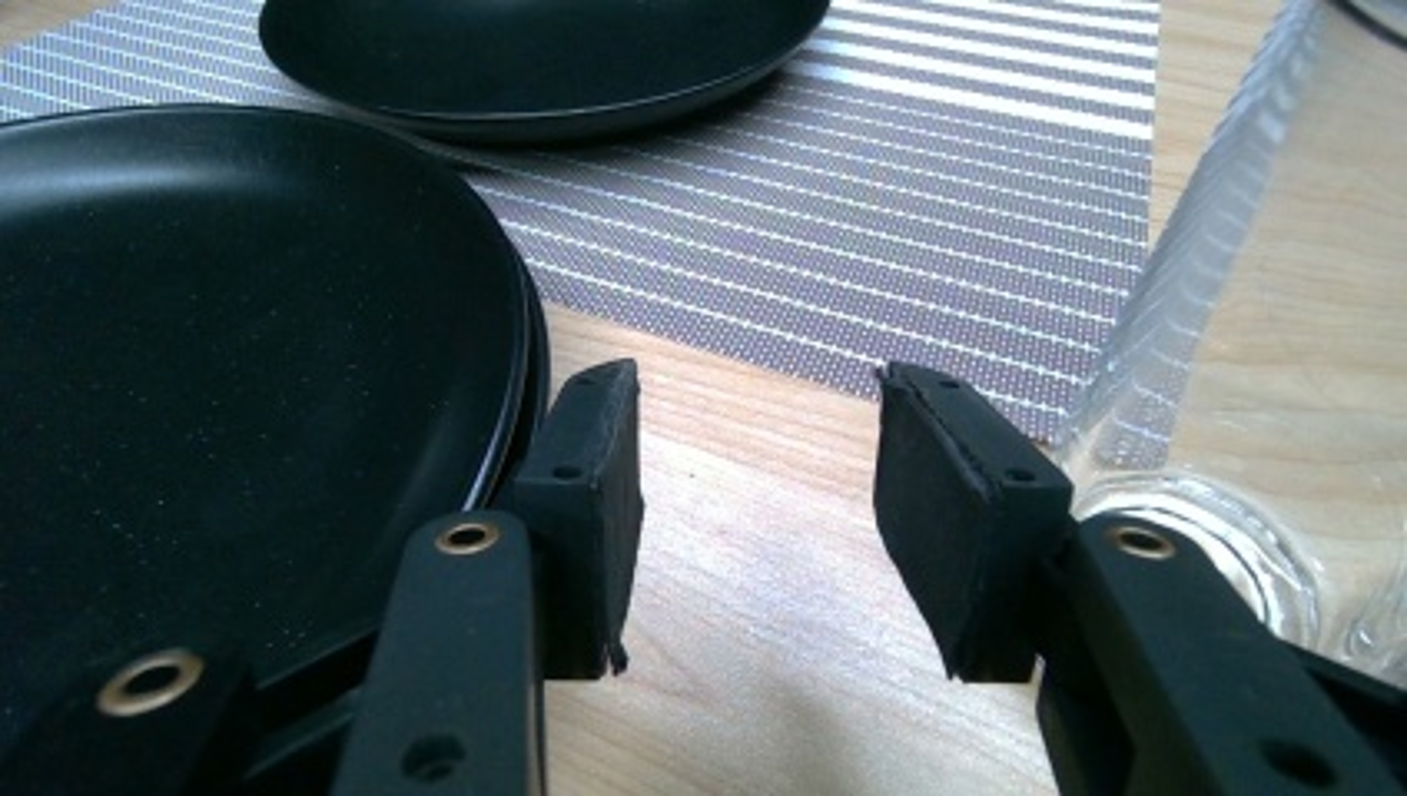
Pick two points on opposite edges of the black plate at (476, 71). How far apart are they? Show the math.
Real span ~ 15.7 cm
Edges: (283, 71), (768, 71)
Apparent span = 768 - 283 = 485 px
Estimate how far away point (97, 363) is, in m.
0.159
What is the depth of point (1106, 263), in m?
0.204
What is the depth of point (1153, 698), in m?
0.053
